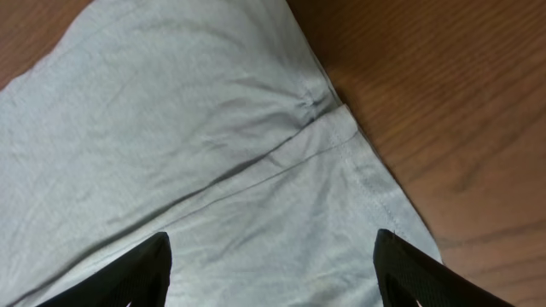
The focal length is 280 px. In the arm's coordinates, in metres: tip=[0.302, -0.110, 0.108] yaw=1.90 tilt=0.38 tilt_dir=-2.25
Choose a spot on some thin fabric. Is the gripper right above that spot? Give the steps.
Thin fabric: at (181, 133)
Spot straight below the gripper: (304, 181)
Offset right in the image ≈ -0.102 m
Offset up in the image ≈ 0.036 m
Image right, in the arm's axes = (cos(yaw), sin(yaw)) = (cos(1.90), sin(1.90)) = (-0.323, 0.946)
Image up, in the arm's axes = (-sin(yaw), cos(yaw)) = (-0.946, -0.323)
Move = offset right × image right + offset up × image up = -0.102 × (-0.323, 0.946) + 0.036 × (-0.946, -0.323) = (-0.001, -0.108) m
New position = tip + move = (0.302, -0.110) + (-0.001, -0.108) = (0.301, -0.218) m
Distance to move = √((-0.001)² + (-0.108)²) = 0.108 m
Lined up (within 0.02 m)? 0.108 ≥ 0.02, so no
